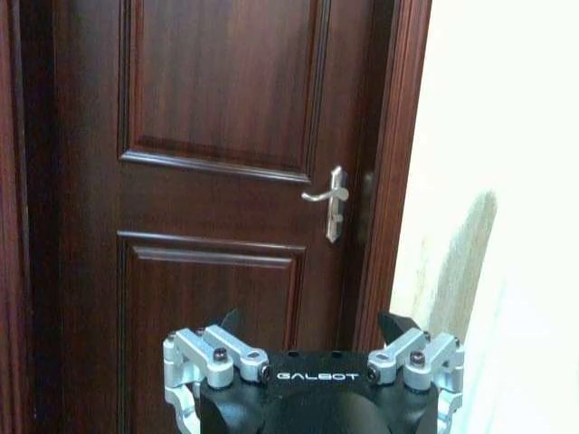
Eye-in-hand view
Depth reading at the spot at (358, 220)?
Roughly 703 millimetres
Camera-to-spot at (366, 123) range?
Roughly 691 millimetres
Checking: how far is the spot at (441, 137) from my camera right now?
Roughly 667 millimetres
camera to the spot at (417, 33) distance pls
Roughly 614 millimetres
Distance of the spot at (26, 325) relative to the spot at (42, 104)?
Roughly 299 millimetres
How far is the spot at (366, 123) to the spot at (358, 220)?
Roughly 171 millimetres
